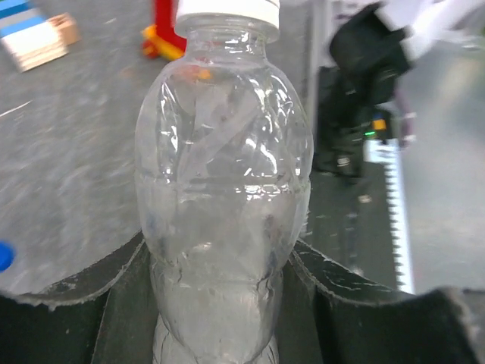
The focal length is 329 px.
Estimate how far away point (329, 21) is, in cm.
59.5
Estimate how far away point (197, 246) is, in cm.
8.7
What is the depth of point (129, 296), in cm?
8.1
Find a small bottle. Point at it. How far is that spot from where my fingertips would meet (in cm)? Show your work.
Where the fingertips would meet: at (216, 224), depth: about 14.9 cm
Small bottle: at (224, 174), depth: about 8.4 cm
Forward = object depth - fingertip depth = 8.4 - 14.9 = -6.5 cm
Right of the fingertips: about 0.3 cm
Down from the fingertips: about -2.1 cm
Total distance = sqrt(forward^2 + right^2 + down^2) = sqrt((-6.5)^2 + 0.3^2 + (-2.1)^2) = 6.8 cm
